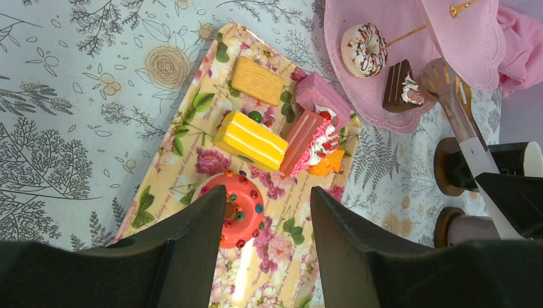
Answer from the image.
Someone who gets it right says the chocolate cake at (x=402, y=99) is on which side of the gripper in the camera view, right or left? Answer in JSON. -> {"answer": "right"}
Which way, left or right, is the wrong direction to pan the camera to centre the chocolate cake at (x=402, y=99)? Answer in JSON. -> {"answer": "left"}
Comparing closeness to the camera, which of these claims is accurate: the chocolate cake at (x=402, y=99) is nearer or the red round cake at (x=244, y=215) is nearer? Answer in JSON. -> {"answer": "the red round cake is nearer"}
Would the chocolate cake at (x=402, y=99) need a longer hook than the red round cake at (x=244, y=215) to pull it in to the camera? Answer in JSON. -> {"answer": "yes"}
